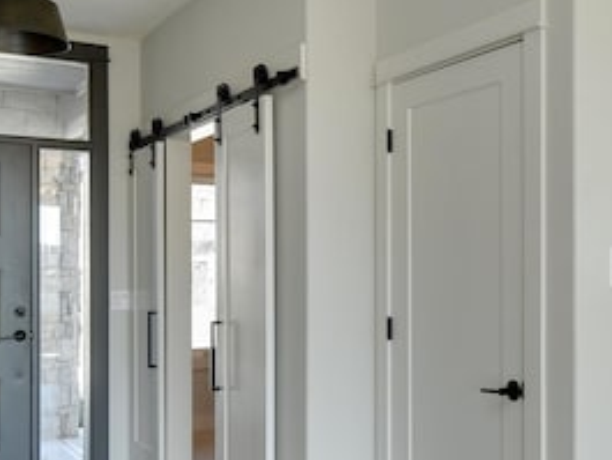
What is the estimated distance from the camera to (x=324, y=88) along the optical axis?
3608 mm

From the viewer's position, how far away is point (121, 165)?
5.81 metres

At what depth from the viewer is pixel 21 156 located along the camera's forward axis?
18.3 feet

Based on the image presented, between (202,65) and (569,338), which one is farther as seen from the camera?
(202,65)

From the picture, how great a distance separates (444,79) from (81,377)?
3.48m

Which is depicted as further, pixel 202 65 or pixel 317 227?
pixel 202 65

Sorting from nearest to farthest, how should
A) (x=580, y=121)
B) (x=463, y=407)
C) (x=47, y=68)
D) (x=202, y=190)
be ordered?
(x=580, y=121) < (x=463, y=407) < (x=47, y=68) < (x=202, y=190)

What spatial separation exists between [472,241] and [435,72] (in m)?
0.68

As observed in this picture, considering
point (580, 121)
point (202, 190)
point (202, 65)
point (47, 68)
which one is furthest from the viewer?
point (202, 190)

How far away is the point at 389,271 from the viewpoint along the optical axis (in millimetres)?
3553

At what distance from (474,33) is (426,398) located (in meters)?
1.38

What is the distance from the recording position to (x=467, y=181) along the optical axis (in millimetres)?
3118

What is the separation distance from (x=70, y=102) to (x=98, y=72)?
26 cm

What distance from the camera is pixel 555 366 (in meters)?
2.68

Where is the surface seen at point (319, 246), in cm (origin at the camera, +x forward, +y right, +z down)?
(357, 6, 7)

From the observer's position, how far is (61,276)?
5688mm

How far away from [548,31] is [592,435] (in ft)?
4.23

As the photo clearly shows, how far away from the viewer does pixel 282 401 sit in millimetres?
3762

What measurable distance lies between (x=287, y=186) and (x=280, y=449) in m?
1.13

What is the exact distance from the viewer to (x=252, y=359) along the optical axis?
3.95 meters

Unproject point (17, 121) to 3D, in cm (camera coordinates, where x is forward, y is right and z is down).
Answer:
(559, -175, -66)

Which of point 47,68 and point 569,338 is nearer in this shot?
point 569,338

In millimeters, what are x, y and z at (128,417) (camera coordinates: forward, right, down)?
(5769, -1133, 1214)
